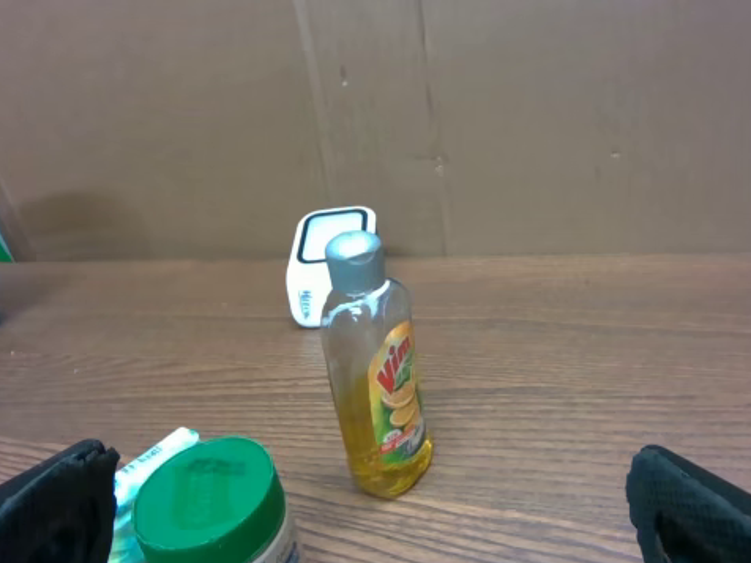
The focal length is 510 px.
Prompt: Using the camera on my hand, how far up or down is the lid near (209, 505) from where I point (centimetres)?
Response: 11.4 cm down

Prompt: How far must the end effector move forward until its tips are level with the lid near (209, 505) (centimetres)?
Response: about 9.2 cm

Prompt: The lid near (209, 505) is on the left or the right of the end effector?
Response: left

